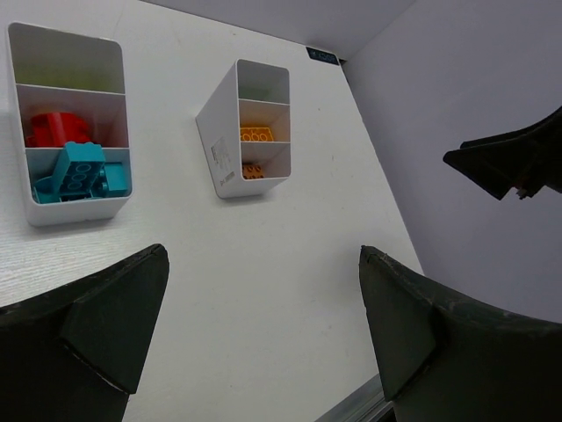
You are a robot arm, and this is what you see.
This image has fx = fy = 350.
[request] Is distance camera to the spot at (236,291) smaller than 72cm? (yes/no)
[reply] yes
[request] Depth estimate for the spot at (445,87), please.
[reply] about 74.6cm
[request] Please estimate how far the spot at (374,111) lies from the spot at (145,171).
[reply] about 63.8cm
[request] Measure the straight-line distance from the spot at (311,205) to the spot at (194,290).
[reply] about 27.7cm
[request] Which object has the greater depth, the spot at (512,105) or the spot at (145,171)?
[reply] the spot at (512,105)
[request] Give the depth of the spot at (374,111) relative to the camera.
[reply] about 88.4cm
